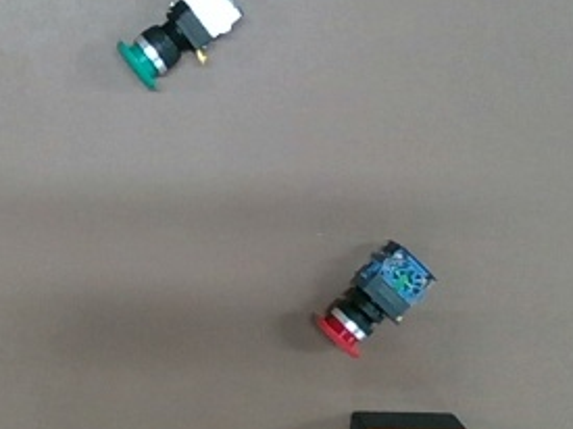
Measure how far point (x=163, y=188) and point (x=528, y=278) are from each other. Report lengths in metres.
about 0.262 m
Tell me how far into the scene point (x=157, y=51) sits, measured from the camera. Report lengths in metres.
about 0.497 m
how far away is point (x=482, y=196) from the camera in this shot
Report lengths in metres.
about 0.582 m
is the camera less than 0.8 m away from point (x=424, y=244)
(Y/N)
Y
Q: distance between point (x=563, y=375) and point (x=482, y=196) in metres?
about 0.146 m
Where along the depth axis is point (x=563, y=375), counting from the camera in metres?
about 0.618 m
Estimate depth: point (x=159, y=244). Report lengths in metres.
about 0.553 m
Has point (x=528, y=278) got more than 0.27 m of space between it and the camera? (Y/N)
Y
